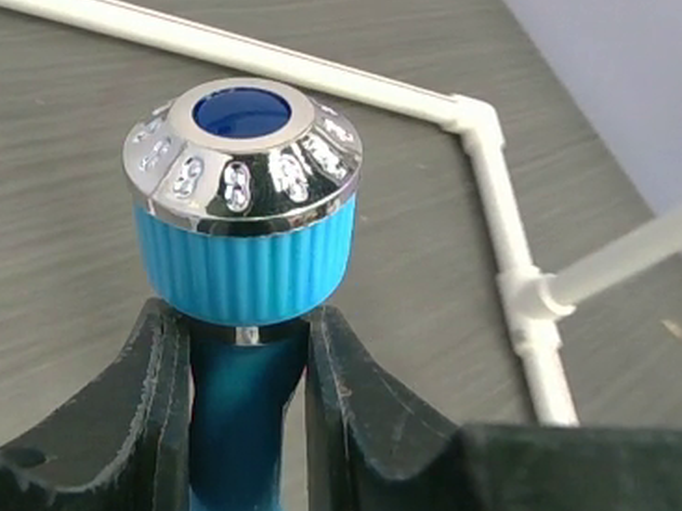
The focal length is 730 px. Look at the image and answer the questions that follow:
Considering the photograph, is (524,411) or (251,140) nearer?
(251,140)

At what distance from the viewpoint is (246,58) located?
553 millimetres

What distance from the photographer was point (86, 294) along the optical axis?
418 mm

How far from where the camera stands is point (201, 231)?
0.347 ft

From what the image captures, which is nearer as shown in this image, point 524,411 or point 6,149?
point 6,149

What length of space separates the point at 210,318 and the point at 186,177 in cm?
2.5

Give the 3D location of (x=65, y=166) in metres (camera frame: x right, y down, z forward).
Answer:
(-0.175, -0.057, 0.449)

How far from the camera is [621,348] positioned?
0.66 meters

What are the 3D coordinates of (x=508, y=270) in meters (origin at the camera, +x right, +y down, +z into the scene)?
(0.132, 0.011, 0.601)

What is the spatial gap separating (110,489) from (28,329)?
36.6cm

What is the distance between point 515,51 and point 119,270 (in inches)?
21.41

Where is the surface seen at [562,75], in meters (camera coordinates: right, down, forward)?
(0.261, -0.215, 0.887)

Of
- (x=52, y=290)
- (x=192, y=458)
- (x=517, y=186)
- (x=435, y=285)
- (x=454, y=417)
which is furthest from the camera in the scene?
(x=517, y=186)

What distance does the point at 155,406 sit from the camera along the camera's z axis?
0.09m

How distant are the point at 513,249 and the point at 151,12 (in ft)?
1.11

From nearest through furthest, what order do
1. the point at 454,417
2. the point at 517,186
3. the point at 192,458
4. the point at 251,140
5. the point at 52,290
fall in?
the point at 251,140 → the point at 192,458 → the point at 52,290 → the point at 454,417 → the point at 517,186

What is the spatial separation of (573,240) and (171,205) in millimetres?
637

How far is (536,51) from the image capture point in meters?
0.83

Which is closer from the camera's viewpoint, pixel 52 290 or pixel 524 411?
pixel 52 290

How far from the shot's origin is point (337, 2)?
681 mm

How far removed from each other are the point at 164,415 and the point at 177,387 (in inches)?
0.54

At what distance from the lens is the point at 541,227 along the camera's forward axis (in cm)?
68.0

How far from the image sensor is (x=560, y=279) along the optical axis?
0.55m
